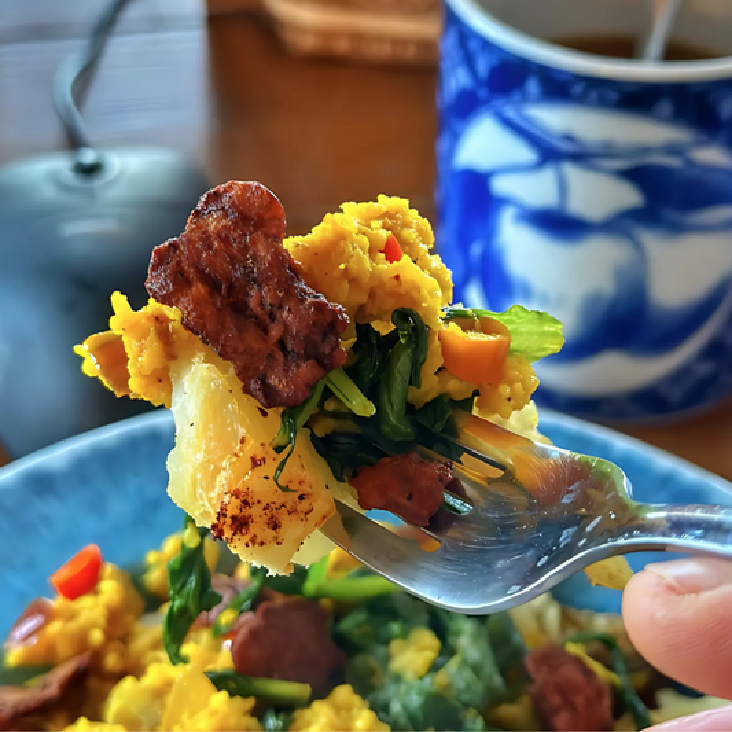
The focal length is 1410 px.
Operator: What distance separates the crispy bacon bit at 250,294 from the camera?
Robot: 16.6 cm
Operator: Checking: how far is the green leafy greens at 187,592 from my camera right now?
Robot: 21.9 cm
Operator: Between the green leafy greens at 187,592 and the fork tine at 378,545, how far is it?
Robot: 4.5 cm
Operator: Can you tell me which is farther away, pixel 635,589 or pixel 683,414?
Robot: pixel 683,414
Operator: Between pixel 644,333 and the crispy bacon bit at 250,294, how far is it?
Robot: 10.1 cm
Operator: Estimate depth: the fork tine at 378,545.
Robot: 18.7 cm
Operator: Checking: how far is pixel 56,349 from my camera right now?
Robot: 27.0 cm
